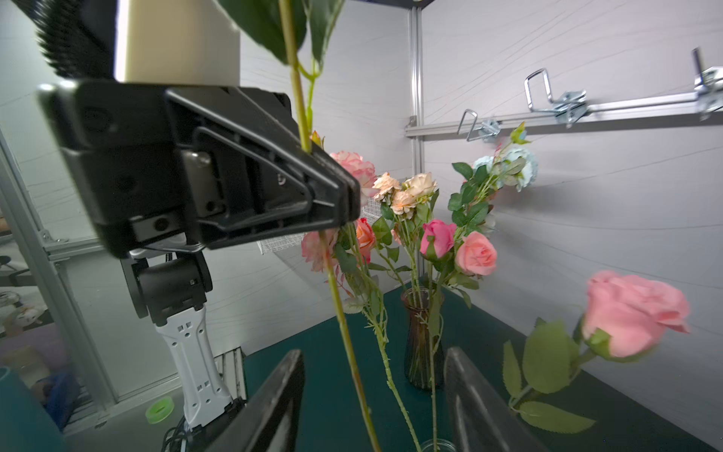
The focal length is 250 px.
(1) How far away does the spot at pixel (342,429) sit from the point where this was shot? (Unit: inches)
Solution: Looking through the camera, the spot at pixel (342,429) is about 21.3 in away.
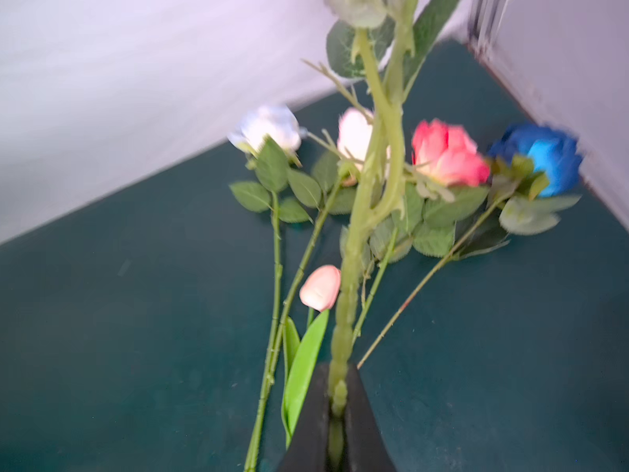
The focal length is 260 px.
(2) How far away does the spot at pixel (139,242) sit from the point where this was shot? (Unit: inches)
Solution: Looking through the camera, the spot at pixel (139,242) is about 15.0 in away.
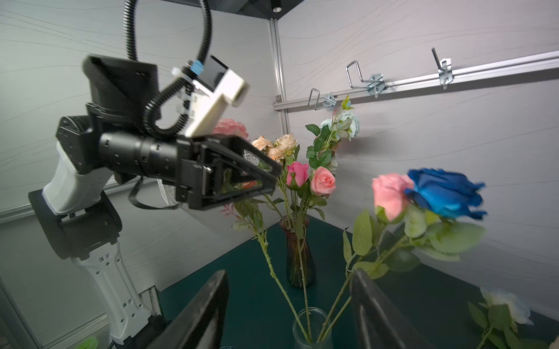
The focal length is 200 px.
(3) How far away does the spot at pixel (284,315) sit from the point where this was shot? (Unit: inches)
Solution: Looking through the camera, the spot at pixel (284,315) is about 23.0 in away.
